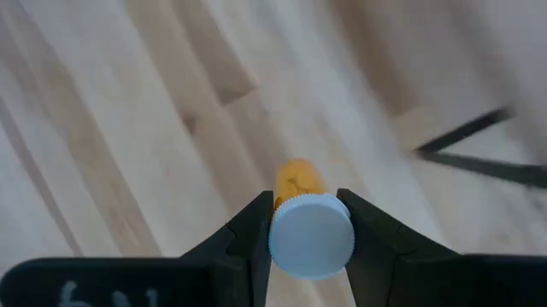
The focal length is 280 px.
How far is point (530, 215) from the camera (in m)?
0.24
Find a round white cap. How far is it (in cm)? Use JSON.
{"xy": [312, 235], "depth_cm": 8.1}
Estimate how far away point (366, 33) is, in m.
0.25
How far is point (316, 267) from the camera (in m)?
0.08
